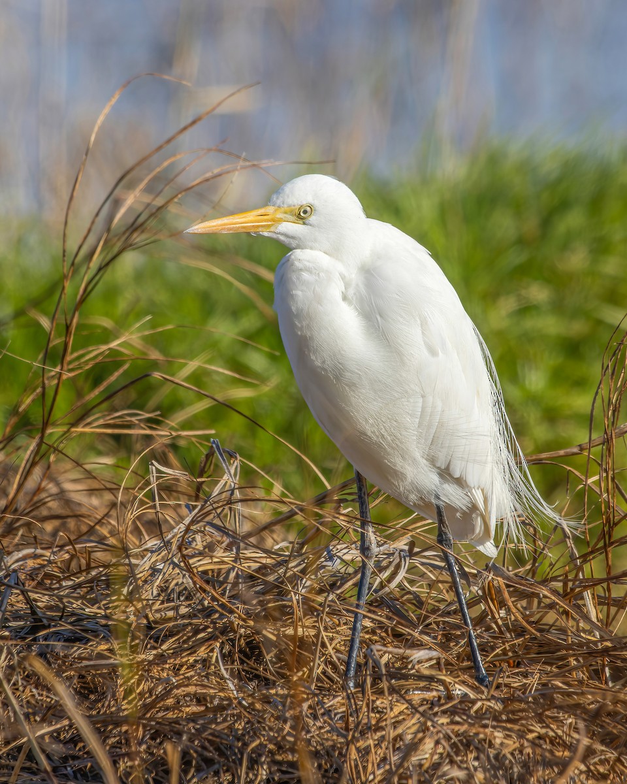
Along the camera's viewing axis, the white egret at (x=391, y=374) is 90.7 cm out.
